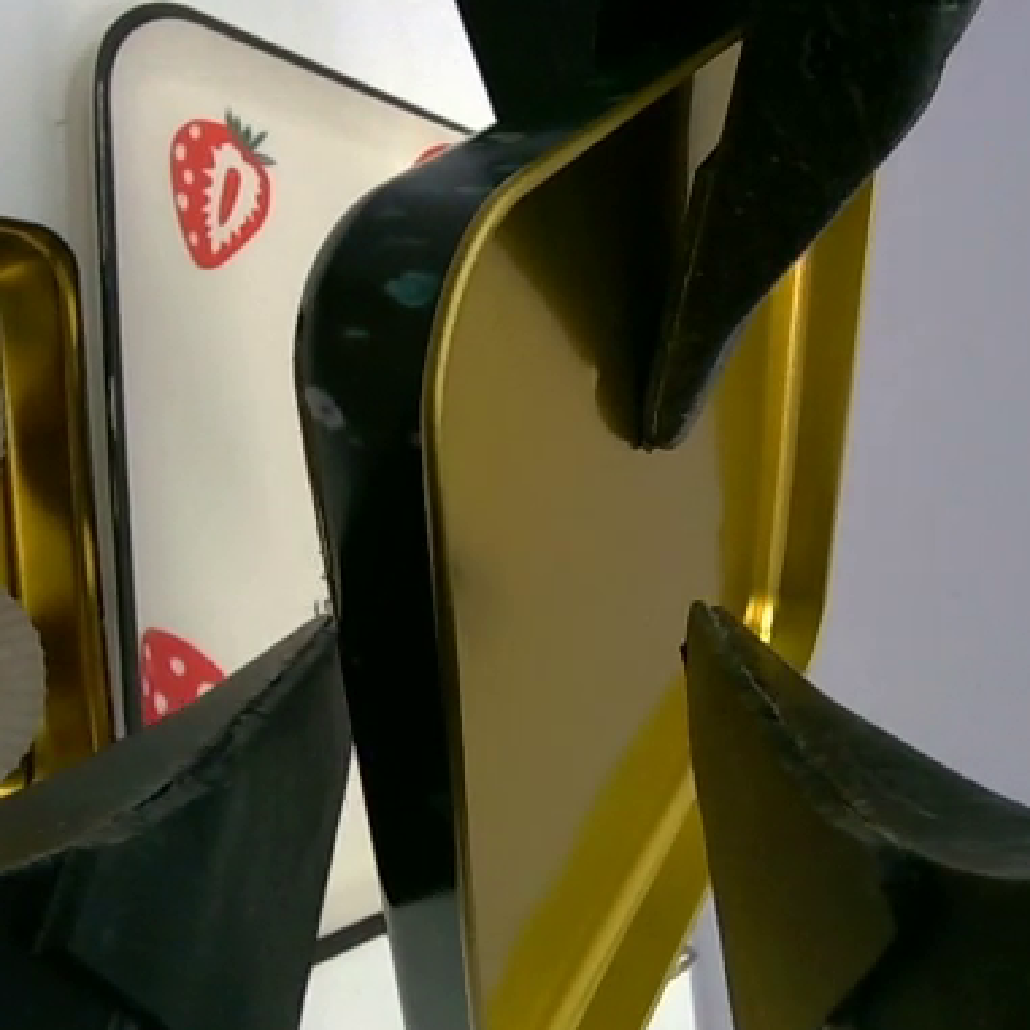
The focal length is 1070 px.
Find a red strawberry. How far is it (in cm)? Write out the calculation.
Pixel: (223, 163)
Edge pixels: (209, 119), (237, 249)
Size in pixels = √((237 − 209)² + (249 − 119)²) = 133 px
Real size ≈ 5.0 cm
Depth = focal length × real size ÷ size in pixels = 1070 × 5.0 ÷ 133 = 40.2 cm
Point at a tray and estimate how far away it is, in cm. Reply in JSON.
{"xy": [6, 271], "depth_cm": 30.2}
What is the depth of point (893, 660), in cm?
56.3
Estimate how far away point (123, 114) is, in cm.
37.8
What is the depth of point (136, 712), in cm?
34.4
